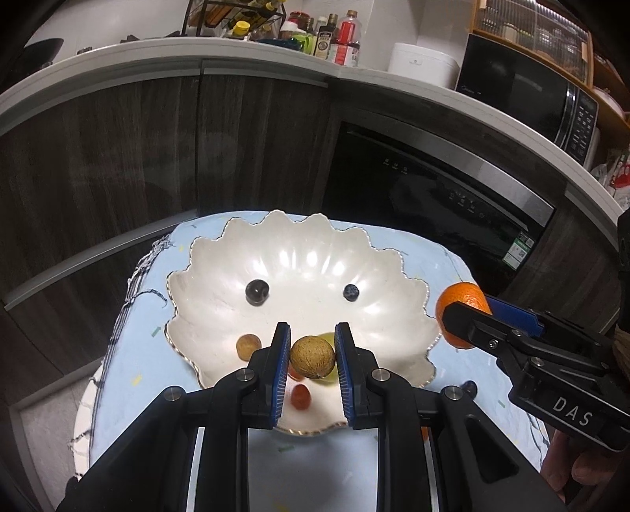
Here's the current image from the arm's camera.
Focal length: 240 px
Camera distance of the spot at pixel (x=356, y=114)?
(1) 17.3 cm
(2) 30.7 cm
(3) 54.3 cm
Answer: (3)
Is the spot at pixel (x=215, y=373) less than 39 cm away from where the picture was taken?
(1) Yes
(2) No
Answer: (1)
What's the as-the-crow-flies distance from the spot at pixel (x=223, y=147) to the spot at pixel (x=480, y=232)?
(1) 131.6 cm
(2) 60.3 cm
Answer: (2)
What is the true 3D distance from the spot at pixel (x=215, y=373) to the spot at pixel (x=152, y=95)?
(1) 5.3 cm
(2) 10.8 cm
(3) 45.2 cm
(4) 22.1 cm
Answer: (3)
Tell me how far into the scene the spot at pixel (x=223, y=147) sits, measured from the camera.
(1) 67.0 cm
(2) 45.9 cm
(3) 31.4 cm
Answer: (2)
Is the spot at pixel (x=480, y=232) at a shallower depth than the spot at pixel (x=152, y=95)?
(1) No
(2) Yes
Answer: (1)
